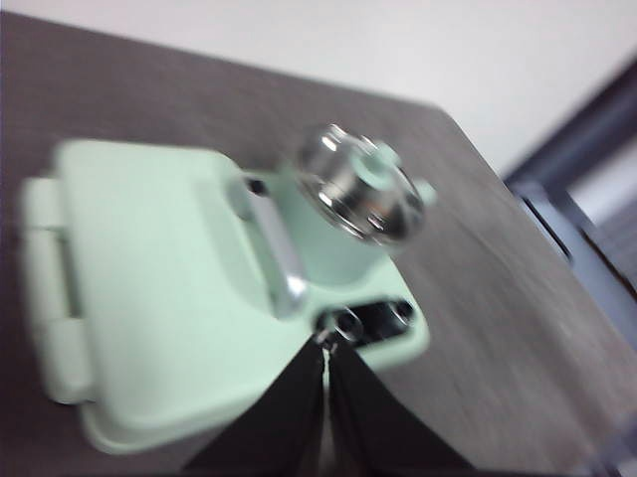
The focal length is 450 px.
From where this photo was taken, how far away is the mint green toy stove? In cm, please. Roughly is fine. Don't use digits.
Thirty-three centimetres
